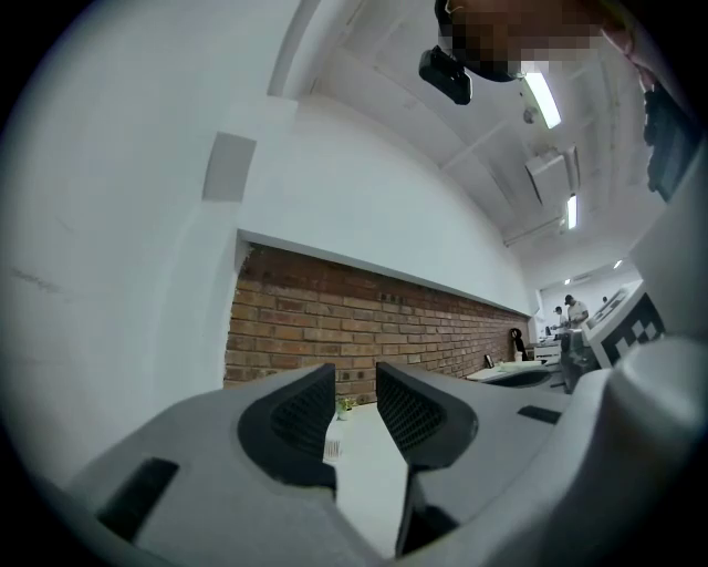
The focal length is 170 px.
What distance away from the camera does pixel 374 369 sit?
0.777 metres

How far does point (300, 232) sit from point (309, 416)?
64.4 centimetres

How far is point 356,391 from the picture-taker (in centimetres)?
69.7

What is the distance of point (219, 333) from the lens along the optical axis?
466 millimetres

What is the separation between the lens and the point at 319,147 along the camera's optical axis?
0.825 metres

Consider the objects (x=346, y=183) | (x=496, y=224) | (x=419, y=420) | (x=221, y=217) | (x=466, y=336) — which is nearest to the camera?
(x=419, y=420)

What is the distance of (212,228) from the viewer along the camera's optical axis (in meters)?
0.429

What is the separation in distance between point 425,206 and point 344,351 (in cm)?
121.9

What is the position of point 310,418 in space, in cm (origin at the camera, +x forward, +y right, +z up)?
(8.1, -2.6, -8.1)

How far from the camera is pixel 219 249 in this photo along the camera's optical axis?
1.404ft

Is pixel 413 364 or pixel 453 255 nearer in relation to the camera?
pixel 413 364

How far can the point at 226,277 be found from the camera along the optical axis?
499 mm

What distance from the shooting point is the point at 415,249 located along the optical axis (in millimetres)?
969

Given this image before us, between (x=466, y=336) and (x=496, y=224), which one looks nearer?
(x=466, y=336)

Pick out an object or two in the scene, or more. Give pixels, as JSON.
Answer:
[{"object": "container", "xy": [333, 449]}]

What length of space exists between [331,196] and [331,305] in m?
0.525

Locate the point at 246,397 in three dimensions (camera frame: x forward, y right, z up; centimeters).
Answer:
(6.3, -5.2, -5.6)

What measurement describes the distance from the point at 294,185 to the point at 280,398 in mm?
812
